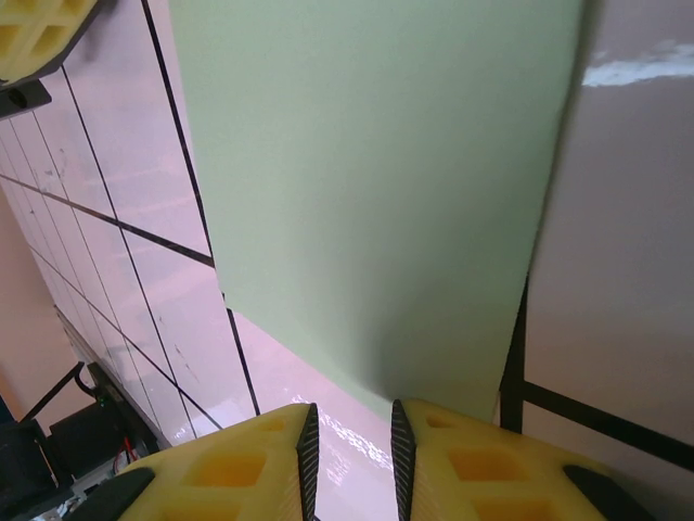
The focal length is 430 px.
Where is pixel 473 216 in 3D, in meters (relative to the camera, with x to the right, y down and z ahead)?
(0.019, -0.007, 0.064)

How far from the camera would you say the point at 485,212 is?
62mm

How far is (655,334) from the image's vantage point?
0.051m

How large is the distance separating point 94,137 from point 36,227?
35.7 cm

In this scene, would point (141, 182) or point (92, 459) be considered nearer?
point (141, 182)

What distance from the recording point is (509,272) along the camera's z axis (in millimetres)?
63

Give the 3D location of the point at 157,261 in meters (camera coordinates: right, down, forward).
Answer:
(-0.082, -0.002, 0.185)

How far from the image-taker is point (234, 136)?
10.3 centimetres

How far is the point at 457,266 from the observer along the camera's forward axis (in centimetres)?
6.9

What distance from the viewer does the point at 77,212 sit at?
0.270 metres

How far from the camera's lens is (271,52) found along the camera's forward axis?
0.082m

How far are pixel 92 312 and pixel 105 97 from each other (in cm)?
29.2

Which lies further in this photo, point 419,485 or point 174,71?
point 174,71

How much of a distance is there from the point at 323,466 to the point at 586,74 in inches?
5.14

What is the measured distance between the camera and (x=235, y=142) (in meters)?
0.104

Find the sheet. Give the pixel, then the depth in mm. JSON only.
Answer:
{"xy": [380, 185], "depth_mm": 75}

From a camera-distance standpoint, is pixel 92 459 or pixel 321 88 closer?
pixel 321 88
